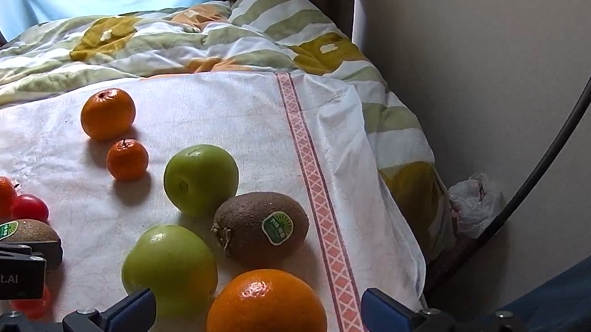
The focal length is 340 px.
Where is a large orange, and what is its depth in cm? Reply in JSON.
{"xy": [267, 328], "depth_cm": 14.7}
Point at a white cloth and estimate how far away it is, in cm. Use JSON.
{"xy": [359, 245], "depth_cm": 22.7}
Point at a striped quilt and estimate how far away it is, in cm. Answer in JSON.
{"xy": [272, 29], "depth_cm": 96.3}
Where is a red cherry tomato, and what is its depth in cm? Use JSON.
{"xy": [27, 206], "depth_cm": 23.2}
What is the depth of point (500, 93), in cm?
55.2
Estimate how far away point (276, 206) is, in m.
0.207
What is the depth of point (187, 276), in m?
0.177
